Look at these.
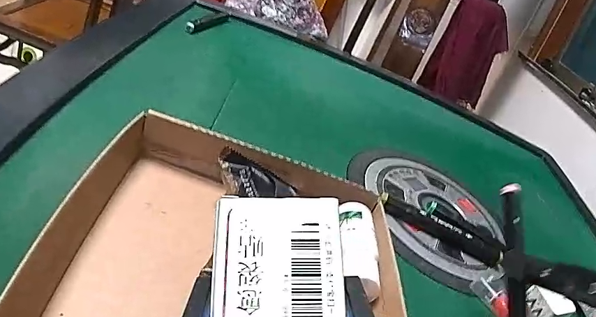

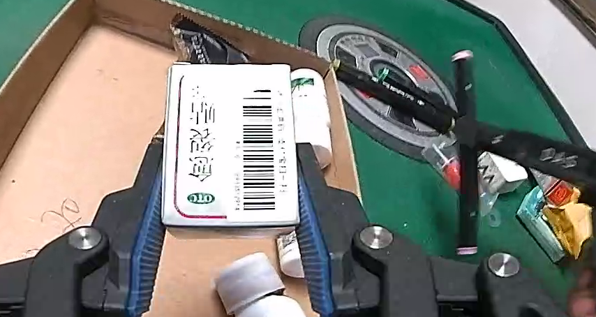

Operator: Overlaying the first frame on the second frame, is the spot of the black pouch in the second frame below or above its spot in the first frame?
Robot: above
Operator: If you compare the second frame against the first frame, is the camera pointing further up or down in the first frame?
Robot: up
